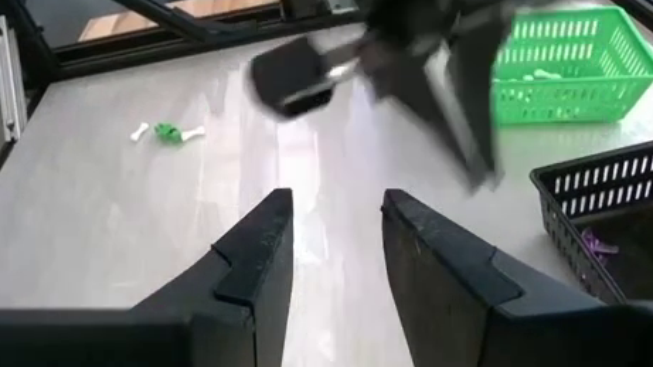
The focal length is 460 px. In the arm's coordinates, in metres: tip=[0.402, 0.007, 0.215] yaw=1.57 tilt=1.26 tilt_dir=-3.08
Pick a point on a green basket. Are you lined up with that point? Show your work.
Green basket: pixel (582, 46)
Where the gripper would land, going straight down: below the image
Gap right in the image ≈ 0.233 m
Gap up in the image ≈ 0.331 m
Image right, in the arm's axes = (cos(yaw), sin(yaw)) = (cos(1.57), sin(1.57)) = (0.001, 1.000)
Image up, in the arm's axes = (-sin(yaw), cos(yaw)) = (-1.000, 0.001)
Move = gap right × image right + gap up × image up = 0.233 × (0.001, 1.000) + 0.331 × (-1.000, 0.001) = (-0.331, 0.233) m
Goal = tip + move = (0.402, 0.007) + (-0.331, 0.233) = (0.071, 0.240) m
Distance to move = √((-0.331)² + 0.233²) = 0.405 m
Lined up (within 0.02 m)? 0.405 ≥ 0.02, so no
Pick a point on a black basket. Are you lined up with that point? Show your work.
Black basket: pixel (649, 201)
Where the gripper would land, going straight down: below the image
Gap right in the image ≈ 0.203 m
Gap up in the image ≈ 0.152 m
Image right, in the arm's axes = (cos(yaw), sin(yaw)) = (cos(1.57), sin(1.57)) = (0.001, 1.000)
Image up, in the arm's axes = (-sin(yaw), cos(yaw)) = (-1.000, 0.001)
Move = gap right × image right + gap up × image up = 0.203 × (0.001, 1.000) + 0.152 × (-1.000, 0.001) = (-0.152, 0.203) m
Goal = tip + move = (0.402, 0.007) + (-0.152, 0.203) = (0.250, 0.210) m
Distance to move = √((-0.152)² + 0.203²) = 0.254 m
Lined up (within 0.02 m)? 0.254 ≥ 0.02, so no
